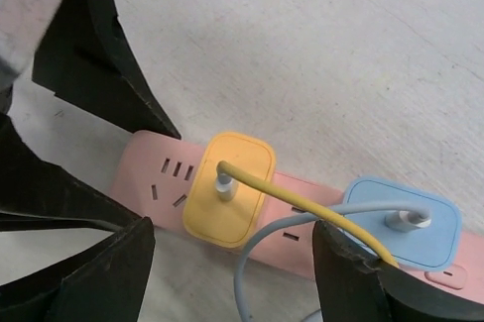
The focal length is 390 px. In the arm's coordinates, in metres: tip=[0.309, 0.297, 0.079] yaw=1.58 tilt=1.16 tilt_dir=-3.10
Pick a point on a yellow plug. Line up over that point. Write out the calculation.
Yellow plug: at (224, 223)
Going straight down, the gripper lands at: (231, 230)
Gap right in the image ≈ -0.002 m
Gap up in the image ≈ 0.001 m
Image right, in the arm's axes = (cos(yaw), sin(yaw)) = (cos(1.58), sin(1.58)) = (-0.009, 1.000)
Image up, in the arm's axes = (-sin(yaw), cos(yaw)) = (-1.000, -0.009)
Move = gap right × image right + gap up × image up = -0.002 × (-0.009, 1.000) + 0.001 × (-1.000, -0.009) = (-0.001, -0.002) m
New position = tip + move = (0.309, 0.297) + (-0.001, -0.002) = (0.308, 0.295) m
Length of the move = √((-0.001)² + (-0.002)²) = 0.002 m
Lined up to begin with (within 0.02 m)? 0.002 < 0.02, so yes
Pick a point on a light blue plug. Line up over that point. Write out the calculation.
Light blue plug: at (429, 248)
Going straight down, the gripper lands at: (231, 230)
Gap right in the image ≈ 0.068 m
Gap up in the image ≈ -0.009 m
Image right, in the arm's axes = (cos(yaw), sin(yaw)) = (cos(1.58), sin(1.58)) = (-0.009, 1.000)
Image up, in the arm's axes = (-sin(yaw), cos(yaw)) = (-1.000, -0.009)
Move = gap right × image right + gap up × image up = 0.068 × (-0.009, 1.000) + (-0.009) × (-1.000, -0.009) = (0.008, 0.068) m
New position = tip + move = (0.309, 0.297) + (0.008, 0.068) = (0.317, 0.365) m
Length of the move = √(0.008² + 0.068²) = 0.068 m
Lined up to begin with (within 0.02 m)? 0.068 ≥ 0.02, so no
